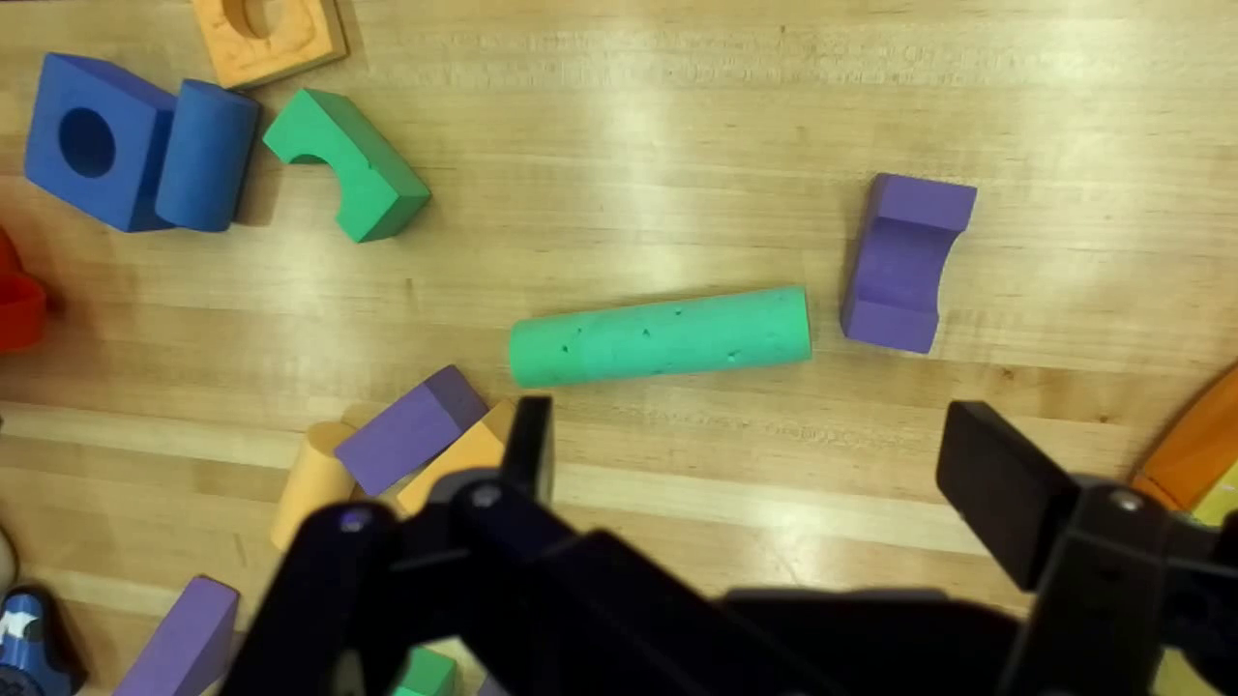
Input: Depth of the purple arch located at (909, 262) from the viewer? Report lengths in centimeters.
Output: Roughly 33.0 cm
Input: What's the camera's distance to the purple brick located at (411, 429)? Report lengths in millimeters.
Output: Roughly 396 mm
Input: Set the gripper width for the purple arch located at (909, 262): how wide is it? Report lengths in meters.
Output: Roughly 0.041 m
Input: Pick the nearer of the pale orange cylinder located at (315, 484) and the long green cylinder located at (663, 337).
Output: The long green cylinder
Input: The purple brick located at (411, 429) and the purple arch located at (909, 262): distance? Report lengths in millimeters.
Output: Roughly 273 mm
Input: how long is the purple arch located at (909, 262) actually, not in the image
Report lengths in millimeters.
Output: Roughly 75 mm
